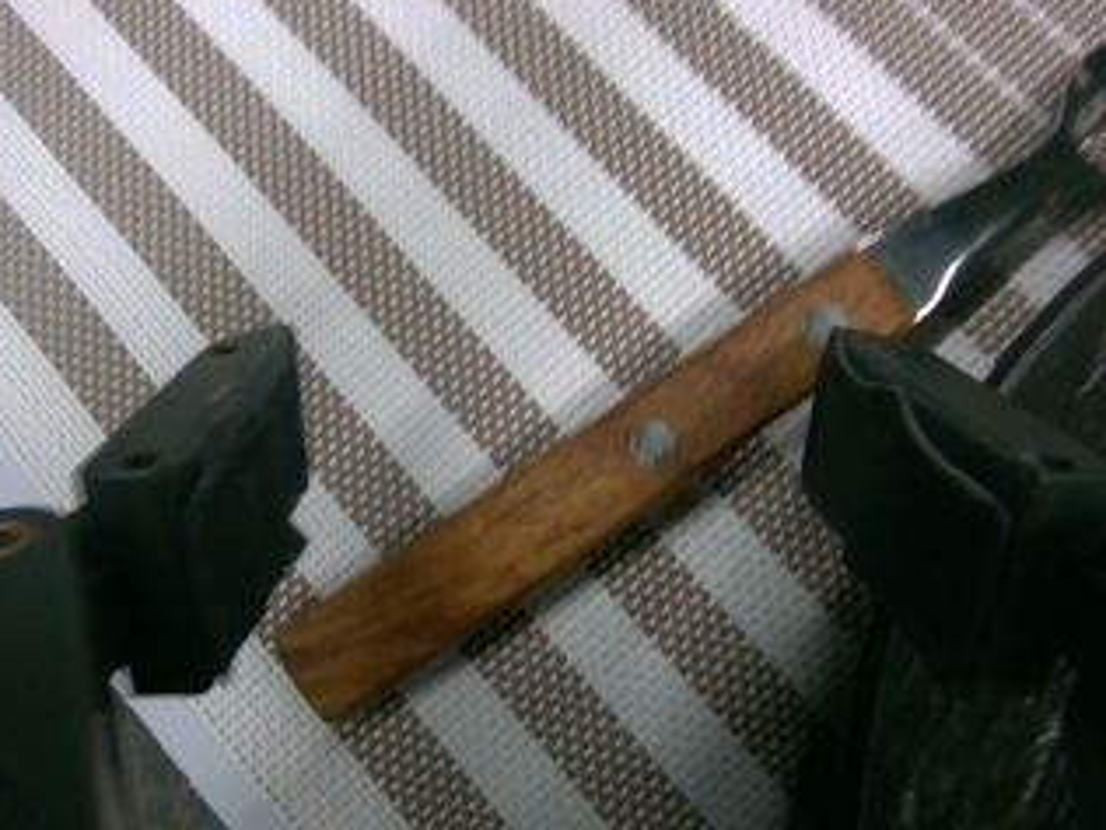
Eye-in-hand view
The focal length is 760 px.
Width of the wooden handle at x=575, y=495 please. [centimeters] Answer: 1.4 centimeters
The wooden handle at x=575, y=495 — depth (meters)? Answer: 0.104 meters
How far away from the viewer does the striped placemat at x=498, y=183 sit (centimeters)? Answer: 12.7 centimeters
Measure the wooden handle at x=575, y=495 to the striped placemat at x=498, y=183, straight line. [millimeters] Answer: 56 millimeters
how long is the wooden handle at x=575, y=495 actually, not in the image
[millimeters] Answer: 102 millimeters
